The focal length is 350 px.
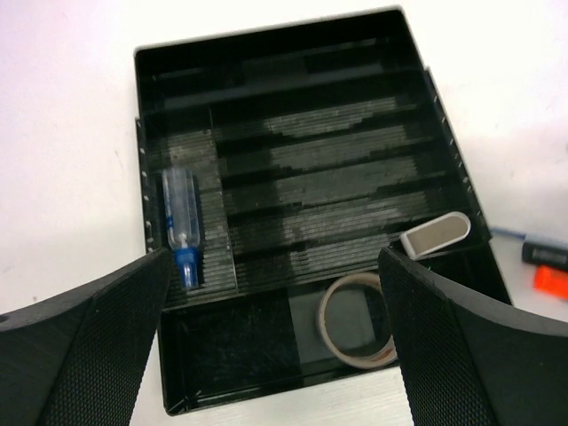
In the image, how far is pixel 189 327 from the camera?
1.153 feet

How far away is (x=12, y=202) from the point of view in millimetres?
395

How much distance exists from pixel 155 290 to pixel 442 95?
0.43 m

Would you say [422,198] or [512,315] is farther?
[422,198]

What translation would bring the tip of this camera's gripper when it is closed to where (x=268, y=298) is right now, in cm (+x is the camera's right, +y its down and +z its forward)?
(-1.4, 6.2, 21.2)

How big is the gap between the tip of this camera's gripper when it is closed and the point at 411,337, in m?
0.06

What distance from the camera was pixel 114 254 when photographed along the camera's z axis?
378 mm

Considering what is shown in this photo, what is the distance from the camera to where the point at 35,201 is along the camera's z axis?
39.6cm

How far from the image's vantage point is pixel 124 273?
114 mm

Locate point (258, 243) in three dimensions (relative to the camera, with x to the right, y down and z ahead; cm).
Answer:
(-3.3, 3.0, 37.3)

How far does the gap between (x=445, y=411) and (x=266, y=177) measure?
325 mm

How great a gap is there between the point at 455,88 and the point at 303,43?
0.20 meters

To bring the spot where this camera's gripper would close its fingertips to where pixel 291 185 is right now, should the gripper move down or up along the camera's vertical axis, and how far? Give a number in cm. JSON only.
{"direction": "up", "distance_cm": 5.8}

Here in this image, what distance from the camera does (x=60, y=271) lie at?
0.37m

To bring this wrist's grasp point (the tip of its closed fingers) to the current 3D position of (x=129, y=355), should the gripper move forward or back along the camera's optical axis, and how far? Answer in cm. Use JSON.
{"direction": "back", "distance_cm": 3.6}

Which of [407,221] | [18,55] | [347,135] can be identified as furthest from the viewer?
[18,55]

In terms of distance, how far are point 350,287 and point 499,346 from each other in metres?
0.30

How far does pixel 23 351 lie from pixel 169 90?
0.42m

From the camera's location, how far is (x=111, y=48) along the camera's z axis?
0.46m

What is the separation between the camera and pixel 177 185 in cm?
36.5

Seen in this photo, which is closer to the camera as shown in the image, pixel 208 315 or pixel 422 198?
pixel 208 315

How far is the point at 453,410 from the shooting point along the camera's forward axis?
0.09 meters

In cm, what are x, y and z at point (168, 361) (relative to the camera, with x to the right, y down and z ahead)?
(-11.0, 13.3, 31.2)

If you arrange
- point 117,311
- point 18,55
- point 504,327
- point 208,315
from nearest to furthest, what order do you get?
point 504,327, point 117,311, point 208,315, point 18,55

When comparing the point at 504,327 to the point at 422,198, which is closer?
the point at 504,327

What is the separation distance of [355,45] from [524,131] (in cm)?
23.7

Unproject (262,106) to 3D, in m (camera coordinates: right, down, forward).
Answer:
(-0.031, -0.126, 0.398)
